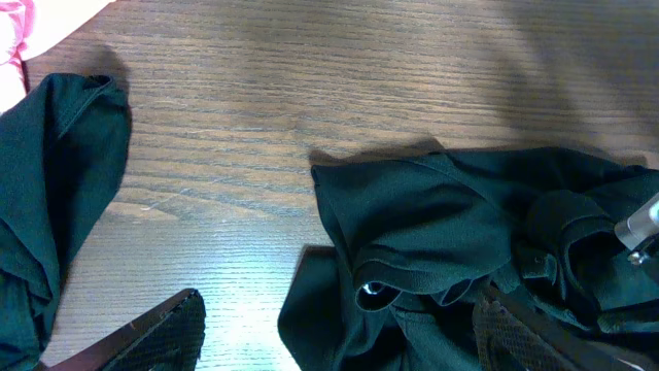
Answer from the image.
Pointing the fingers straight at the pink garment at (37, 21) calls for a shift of 8.1 inches to the left and 2.9 inches up.
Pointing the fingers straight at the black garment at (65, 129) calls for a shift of 6.4 inches to the left and 0.6 inches up.
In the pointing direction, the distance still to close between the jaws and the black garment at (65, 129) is 4.9 inches.
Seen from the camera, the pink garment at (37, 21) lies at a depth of 9.2 inches.
